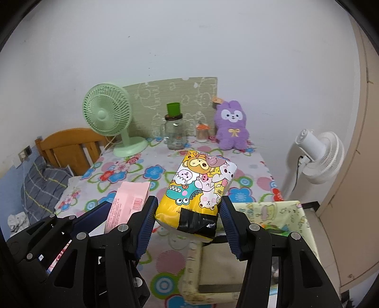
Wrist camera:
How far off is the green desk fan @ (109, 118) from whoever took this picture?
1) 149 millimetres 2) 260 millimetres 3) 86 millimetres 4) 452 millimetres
4
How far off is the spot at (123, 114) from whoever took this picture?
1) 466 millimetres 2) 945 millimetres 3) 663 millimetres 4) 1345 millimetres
1
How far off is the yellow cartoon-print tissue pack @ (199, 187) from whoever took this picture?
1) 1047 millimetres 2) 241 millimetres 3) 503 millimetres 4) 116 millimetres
4
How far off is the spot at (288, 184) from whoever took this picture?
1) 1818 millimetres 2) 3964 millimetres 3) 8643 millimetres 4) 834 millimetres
4
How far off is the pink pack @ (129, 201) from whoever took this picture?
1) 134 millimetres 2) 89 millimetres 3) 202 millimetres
1
